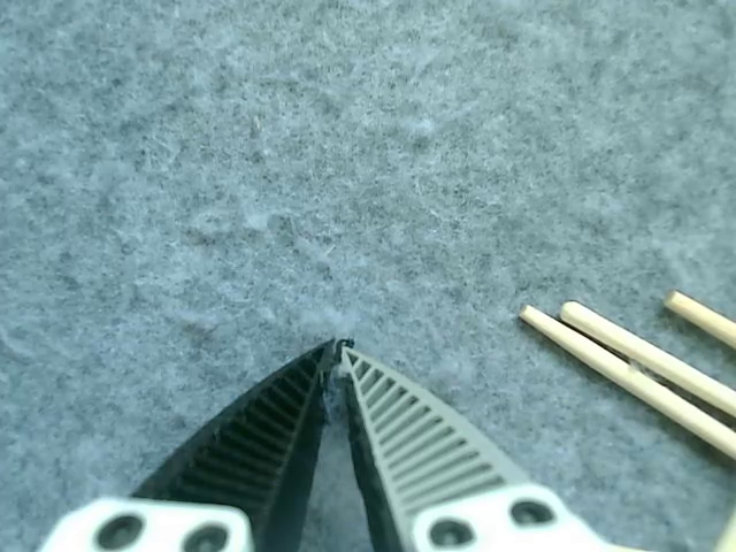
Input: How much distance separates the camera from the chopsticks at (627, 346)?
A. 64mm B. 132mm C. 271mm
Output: B
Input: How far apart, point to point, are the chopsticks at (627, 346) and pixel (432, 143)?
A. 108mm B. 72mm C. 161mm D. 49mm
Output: B
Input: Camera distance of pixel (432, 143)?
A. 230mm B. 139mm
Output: B
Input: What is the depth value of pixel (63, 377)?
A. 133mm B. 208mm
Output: A
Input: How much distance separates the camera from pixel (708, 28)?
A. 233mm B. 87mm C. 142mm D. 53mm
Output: C
